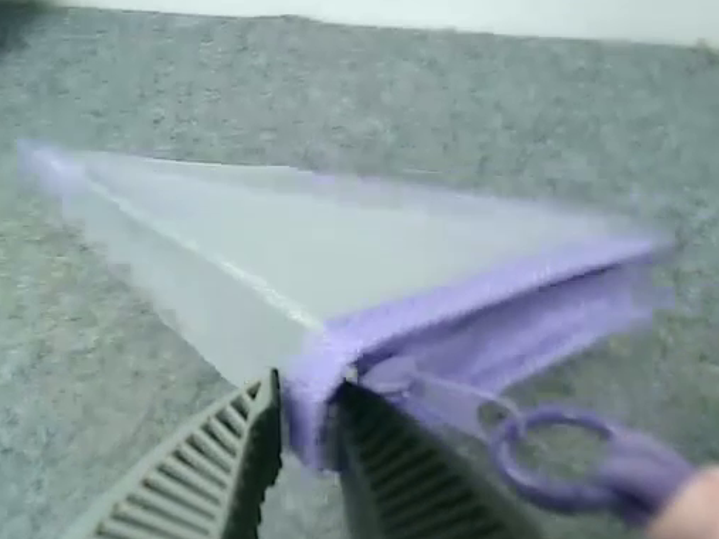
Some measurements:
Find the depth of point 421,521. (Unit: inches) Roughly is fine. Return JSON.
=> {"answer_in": 3}
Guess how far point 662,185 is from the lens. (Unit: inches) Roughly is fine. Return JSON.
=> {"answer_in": 14}
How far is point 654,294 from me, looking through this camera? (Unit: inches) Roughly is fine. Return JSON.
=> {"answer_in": 12}
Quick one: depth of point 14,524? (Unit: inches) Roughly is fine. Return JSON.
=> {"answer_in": 8}
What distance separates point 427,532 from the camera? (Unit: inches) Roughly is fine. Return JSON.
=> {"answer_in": 3}
